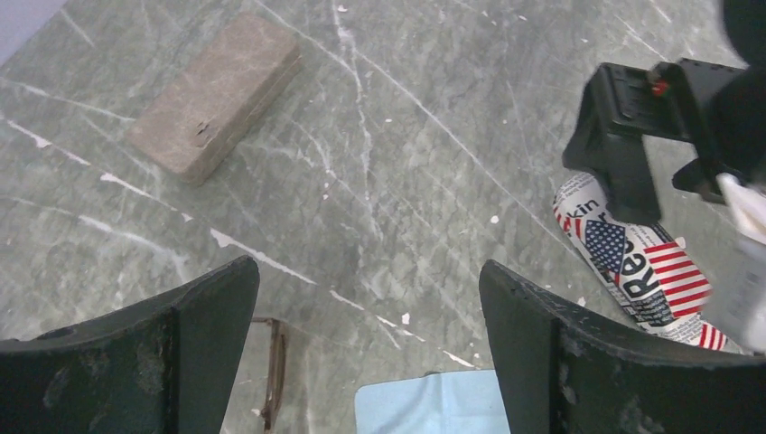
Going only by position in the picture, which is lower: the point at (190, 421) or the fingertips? the point at (190, 421)
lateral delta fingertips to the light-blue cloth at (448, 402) 55 millimeters right
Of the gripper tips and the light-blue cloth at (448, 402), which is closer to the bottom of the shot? the light-blue cloth at (448, 402)
